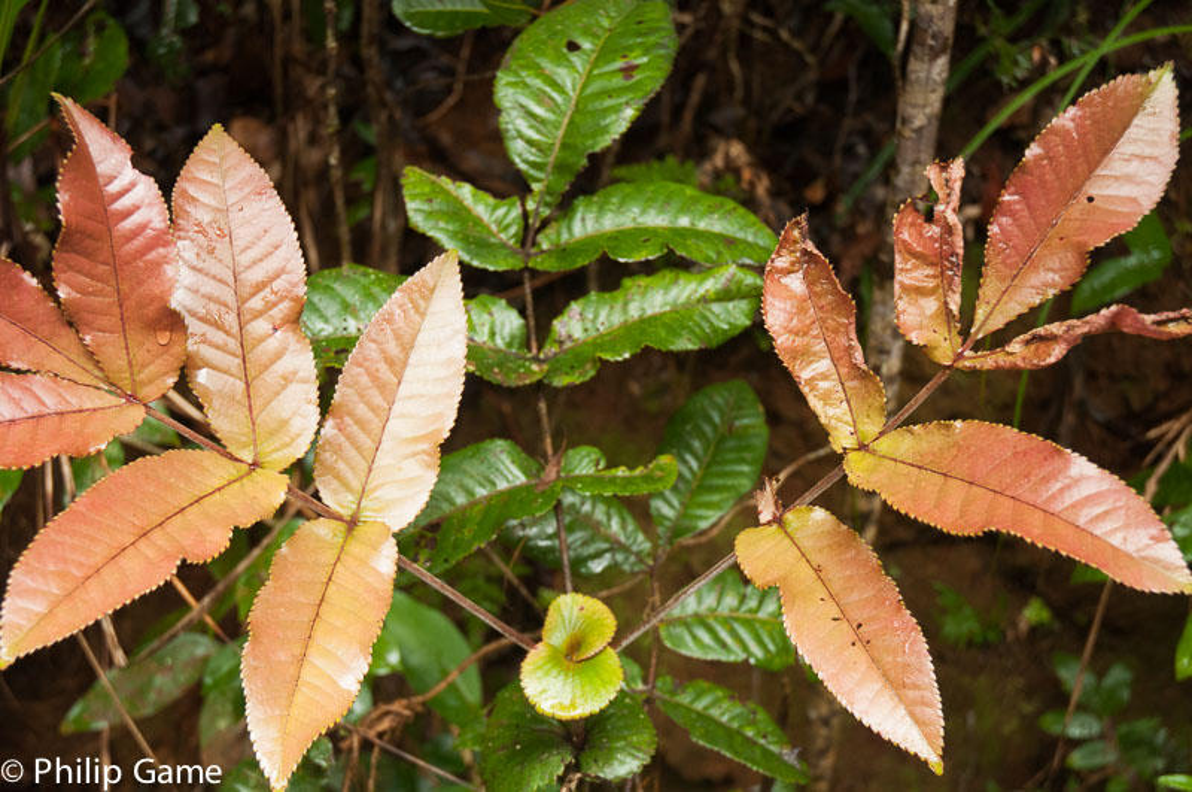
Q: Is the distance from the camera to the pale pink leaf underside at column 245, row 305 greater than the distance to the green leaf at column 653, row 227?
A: No
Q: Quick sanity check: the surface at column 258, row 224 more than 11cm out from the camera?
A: Yes
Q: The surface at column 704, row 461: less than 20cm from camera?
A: No
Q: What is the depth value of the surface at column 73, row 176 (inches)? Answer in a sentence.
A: The distance from the camera to the surface at column 73, row 176 is 8.2in.
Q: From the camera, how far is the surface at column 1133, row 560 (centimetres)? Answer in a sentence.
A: The z-distance from the camera to the surface at column 1133, row 560 is 19.4cm.
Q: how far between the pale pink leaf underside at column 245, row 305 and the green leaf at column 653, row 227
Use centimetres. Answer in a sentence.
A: The 3D distance between the pale pink leaf underside at column 245, row 305 and the green leaf at column 653, row 227 comes to 11.1cm.
